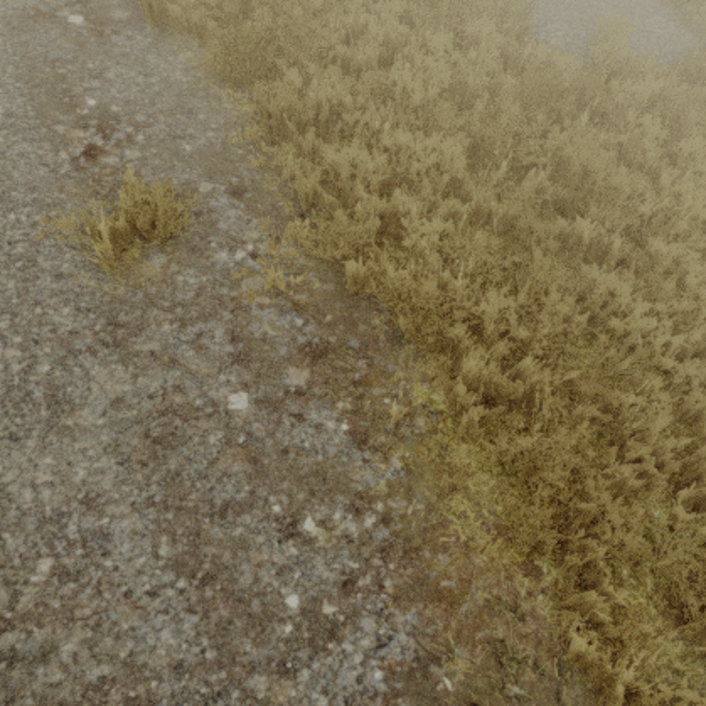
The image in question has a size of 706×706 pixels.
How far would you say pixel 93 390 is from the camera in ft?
12.6

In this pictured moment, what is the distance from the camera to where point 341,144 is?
566 cm

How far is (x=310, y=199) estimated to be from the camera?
5.09 metres

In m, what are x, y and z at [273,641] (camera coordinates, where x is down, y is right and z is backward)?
(1.67, -0.45, -3.00)

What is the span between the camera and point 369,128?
17.9ft

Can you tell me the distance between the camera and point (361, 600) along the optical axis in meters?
3.16

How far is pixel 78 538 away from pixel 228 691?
1.27 m

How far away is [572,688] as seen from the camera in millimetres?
2915

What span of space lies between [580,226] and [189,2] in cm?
498

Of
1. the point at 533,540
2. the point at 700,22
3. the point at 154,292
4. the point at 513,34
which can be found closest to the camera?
the point at 533,540

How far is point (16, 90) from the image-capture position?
18.4ft

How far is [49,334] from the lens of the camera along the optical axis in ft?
13.4

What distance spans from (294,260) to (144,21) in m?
3.76

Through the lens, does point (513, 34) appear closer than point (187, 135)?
No

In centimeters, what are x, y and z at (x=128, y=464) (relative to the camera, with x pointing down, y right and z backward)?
(74, -142, -356)

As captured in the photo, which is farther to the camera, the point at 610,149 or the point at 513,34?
the point at 513,34

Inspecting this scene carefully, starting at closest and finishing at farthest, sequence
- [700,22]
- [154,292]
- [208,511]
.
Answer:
[208,511] → [154,292] → [700,22]

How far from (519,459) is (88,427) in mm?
2890

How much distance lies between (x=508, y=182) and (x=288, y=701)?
193 inches

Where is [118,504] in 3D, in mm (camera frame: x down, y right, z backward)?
(956, -1433, -3397)

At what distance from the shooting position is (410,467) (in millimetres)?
3715

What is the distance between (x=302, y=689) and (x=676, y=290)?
425cm

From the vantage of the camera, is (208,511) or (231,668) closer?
(231,668)
